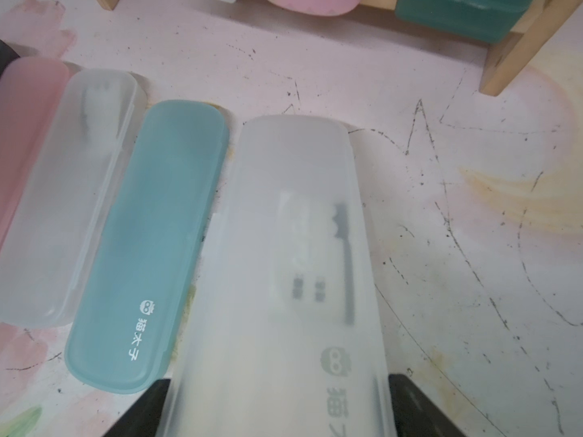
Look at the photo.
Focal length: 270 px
Estimate how far from the lens the frosted case at (51, 244) is. Reply in plain English. Answer: About 219 mm.
Let's figure out how wide the frosted case at (51, 244) is. Reply in plain English. Answer: Looks like 75 mm.
What's the end-to-end length of the frosted case at (51, 244)? Reply in plain English. Answer: It measures roughly 218 mm.
